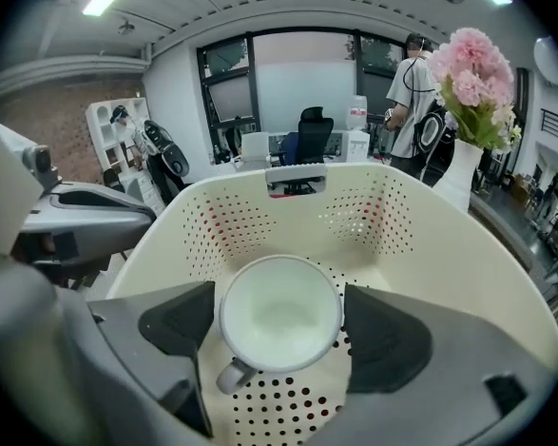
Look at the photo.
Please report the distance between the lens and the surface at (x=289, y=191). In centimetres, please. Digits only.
199
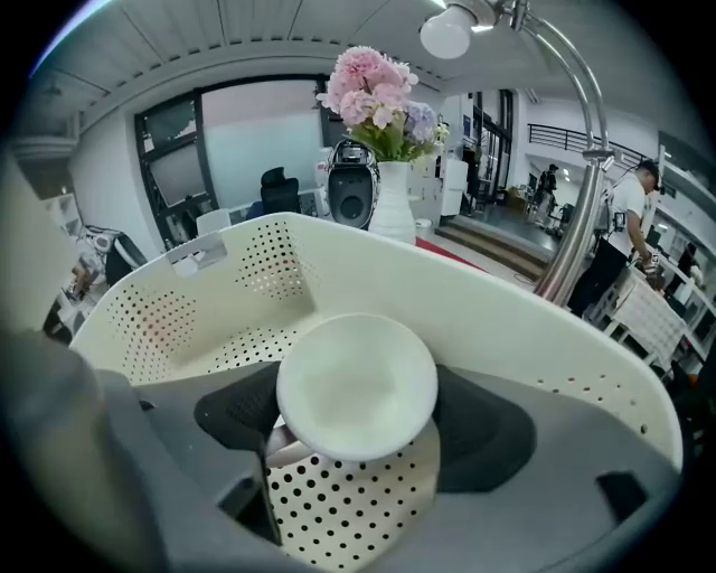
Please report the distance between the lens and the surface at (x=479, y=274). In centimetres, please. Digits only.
7
